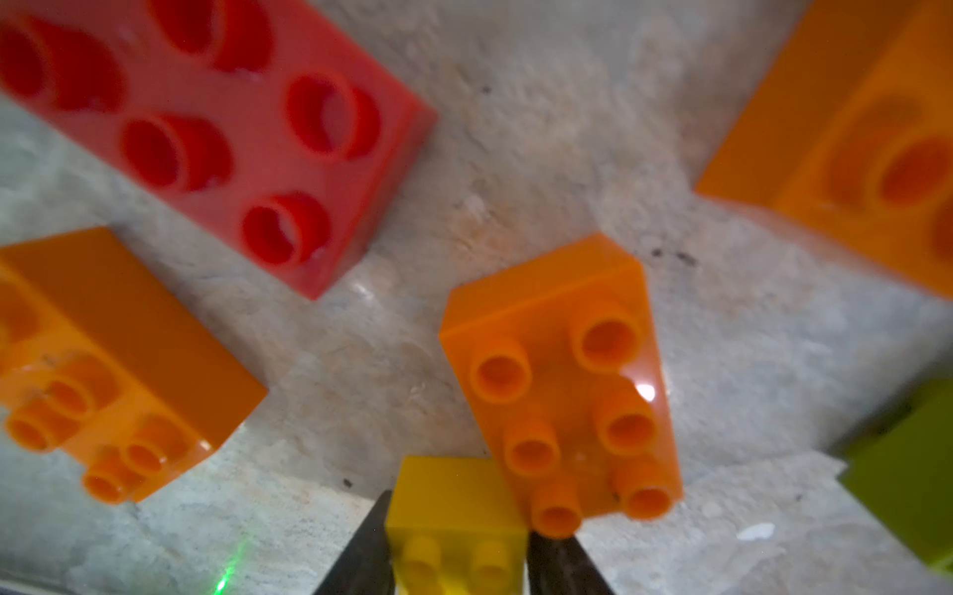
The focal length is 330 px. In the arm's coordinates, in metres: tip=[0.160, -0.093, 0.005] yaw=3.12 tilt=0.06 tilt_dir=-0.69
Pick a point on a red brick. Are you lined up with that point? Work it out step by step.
Red brick: at (217, 128)
Going straight down, the gripper lands at: (463, 499)
Error right in the image ≈ -0.031 m
Error up in the image ≈ 0.087 m
Image right, in the arm's axes = (cos(yaw), sin(yaw)) = (cos(3.12), sin(3.12)) = (-1.000, 0.022)
Image up, in the arm's axes = (-sin(yaw), cos(yaw)) = (-0.022, -1.000)
Move = error right × image right + error up × image up = -0.031 × (-1.000, 0.022) + 0.087 × (-0.022, -1.000) = (0.029, -0.088) m
Goal = tip + move = (0.160, -0.093) + (0.029, -0.088) = (0.189, -0.181) m
Length of the move = √(0.029² + (-0.088)²) = 0.093 m
Lined up (within 0.02 m)? 0.093 ≥ 0.02, so no
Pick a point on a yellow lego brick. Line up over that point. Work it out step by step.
Yellow lego brick: at (454, 515)
Going straight down, the gripper lands at: (463, 499)
Error right in the image ≈ -0.001 m
Error up in the image ≈ 0.018 m (measured parallel to the ground, though from here the point appears below the landing spot)
Image right, in the arm's axes = (cos(yaw), sin(yaw)) = (cos(3.12), sin(3.12)) = (-1.000, 0.022)
Image up, in the arm's axes = (-sin(yaw), cos(yaw)) = (-0.022, -1.000)
Move = error right × image right + error up × image up = -0.001 × (-1.000, 0.022) + 0.018 × (-0.022, -1.000) = (0.001, -0.018) m
Goal = tip + move = (0.160, -0.093) + (0.001, -0.018) = (0.161, -0.111) m
Length of the move = √(0.001² + (-0.018)²) = 0.018 m
Already lined up (within 0.02 m)? 0.018 < 0.02, so yes
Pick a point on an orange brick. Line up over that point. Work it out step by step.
Orange brick: at (563, 382)
Going straight down, the gripper lands at: (463, 499)
Error right in the image ≈ 0.017 m
Error up in the image ≈ 0.054 m
Image right, in the arm's axes = (cos(yaw), sin(yaw)) = (cos(3.12), sin(3.12)) = (-1.000, 0.022)
Image up, in the arm's axes = (-sin(yaw), cos(yaw)) = (-0.022, -1.000)
Move = error right × image right + error up × image up = 0.017 × (-1.000, 0.022) + 0.054 × (-0.022, -1.000) = (-0.018, -0.054) m
Goal = tip + move = (0.160, -0.093) + (-0.018, -0.054) = (0.142, -0.147) m
Length of the move = √((-0.018)² + (-0.054)²) = 0.057 m
Already lined up (within 0.02 m)? 0.057 ≥ 0.02, so no
